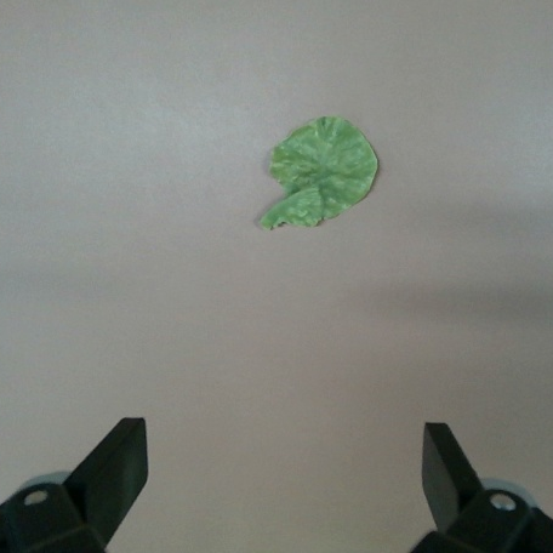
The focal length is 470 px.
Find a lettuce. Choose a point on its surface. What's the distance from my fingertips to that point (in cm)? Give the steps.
Where the fingertips would meet: at (286, 445), depth ≈ 16.4 cm
Lettuce: at (323, 172), depth ≈ 52.2 cm
Ahead = object depth - fingertip depth = 52.2 - 16.4 = 35.8 cm
Right of the fingertips ≈ 1.9 cm
Down from the fingertips ≈ -16.7 cm
Straight-line distance = √(ahead² + right² + down²) = √(35.8² + 1.9² + (-16.7)²) = 39.5 cm
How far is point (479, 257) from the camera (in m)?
0.536
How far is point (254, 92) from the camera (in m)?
0.514
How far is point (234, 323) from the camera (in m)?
0.568
